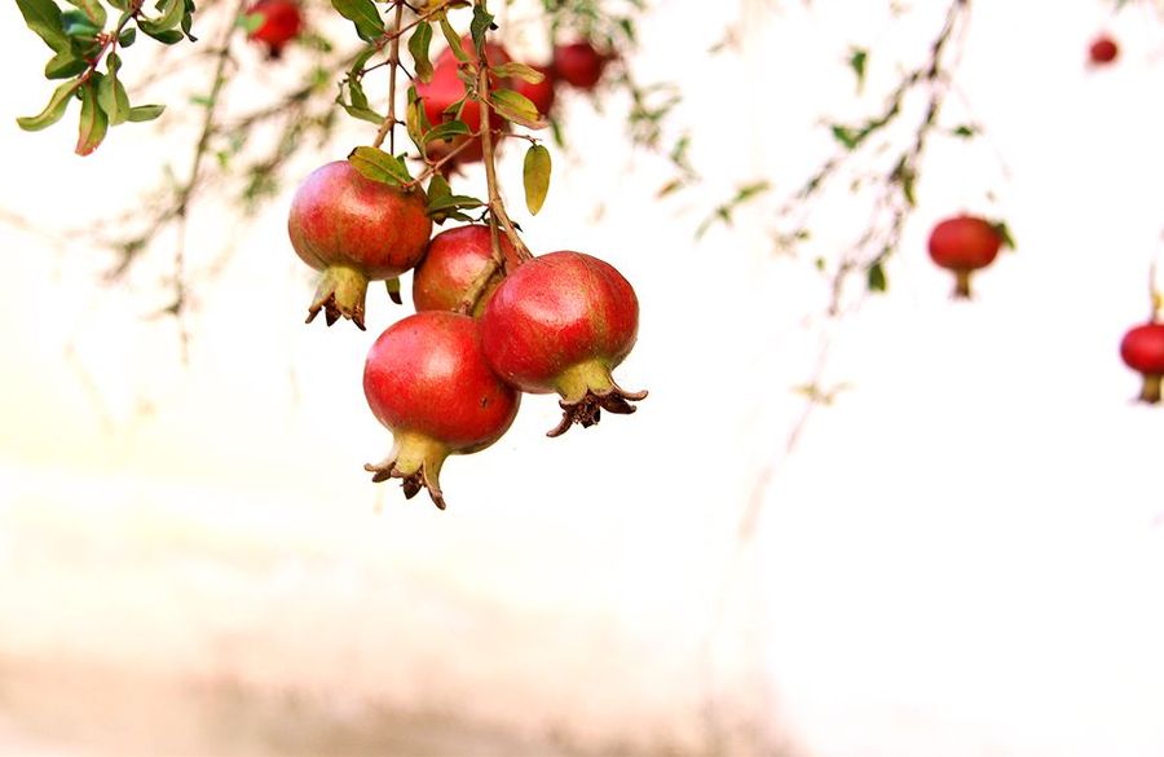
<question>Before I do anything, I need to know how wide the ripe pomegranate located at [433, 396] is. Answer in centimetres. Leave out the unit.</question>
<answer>7.9</answer>
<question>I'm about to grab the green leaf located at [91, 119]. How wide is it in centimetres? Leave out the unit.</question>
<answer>1.4</answer>
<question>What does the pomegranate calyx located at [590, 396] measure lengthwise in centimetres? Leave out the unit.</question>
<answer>4.4</answer>
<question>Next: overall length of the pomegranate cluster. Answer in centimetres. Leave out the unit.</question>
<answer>19.9</answer>
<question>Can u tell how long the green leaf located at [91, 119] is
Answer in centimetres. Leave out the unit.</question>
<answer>4.1</answer>
